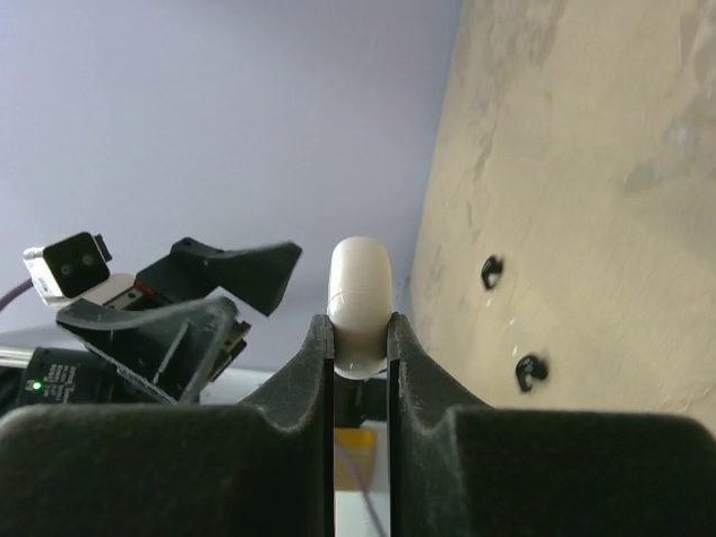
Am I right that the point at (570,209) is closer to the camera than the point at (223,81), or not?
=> Yes
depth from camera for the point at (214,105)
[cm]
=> 73.9 centimetres
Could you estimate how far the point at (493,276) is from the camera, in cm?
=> 36.5 centimetres
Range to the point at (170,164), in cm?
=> 79.0 centimetres
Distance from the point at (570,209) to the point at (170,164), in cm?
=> 72.2 centimetres
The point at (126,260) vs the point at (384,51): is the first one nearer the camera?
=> No
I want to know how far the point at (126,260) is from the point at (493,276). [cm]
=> 77.6 centimetres
